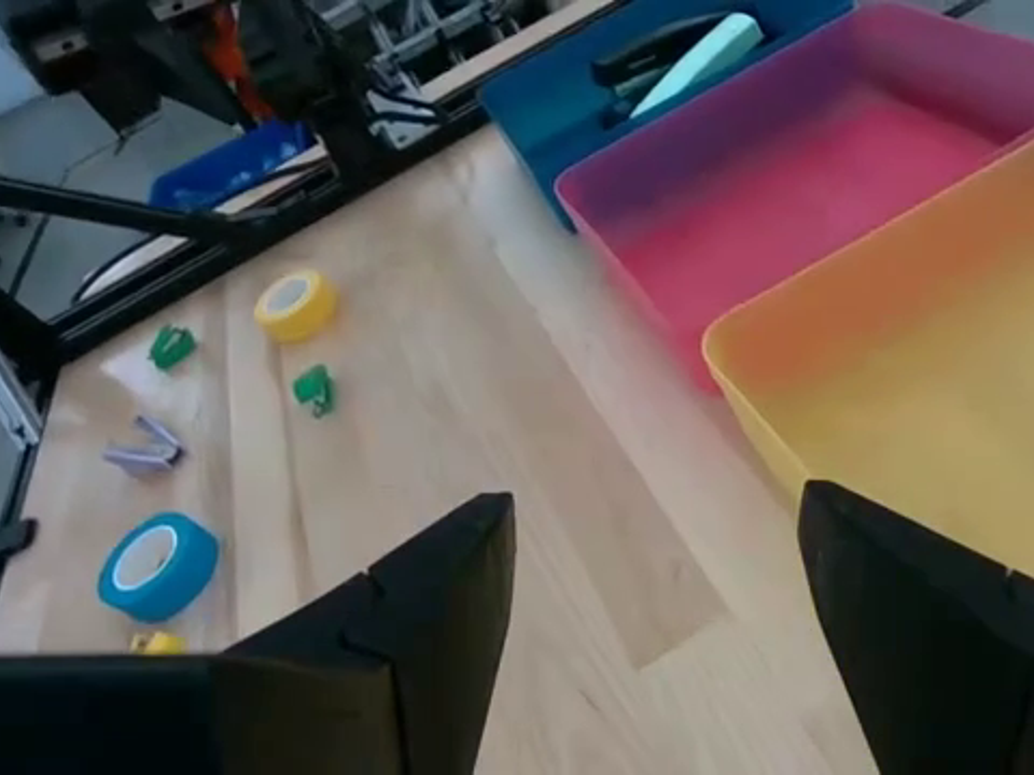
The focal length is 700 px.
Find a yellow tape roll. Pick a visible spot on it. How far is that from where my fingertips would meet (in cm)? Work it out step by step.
Where the fingertips would meet: at (656, 509), depth ~ 10.9 cm
Yellow tape roll: at (296, 304), depth ~ 54.2 cm
Forward = object depth - fingertip depth = 54.2 - 10.9 = 43.3 cm
Right of the fingertips ~ -24.0 cm
Down from the fingertips ~ -8.6 cm
Distance = sqrt(forward**2 + right**2 + down**2) = sqrt(43.3**2 + (-24.0)**2 + (-8.6)**2) = 50.2 cm
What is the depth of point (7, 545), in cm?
49.2
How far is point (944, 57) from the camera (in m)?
0.428
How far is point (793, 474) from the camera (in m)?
0.278
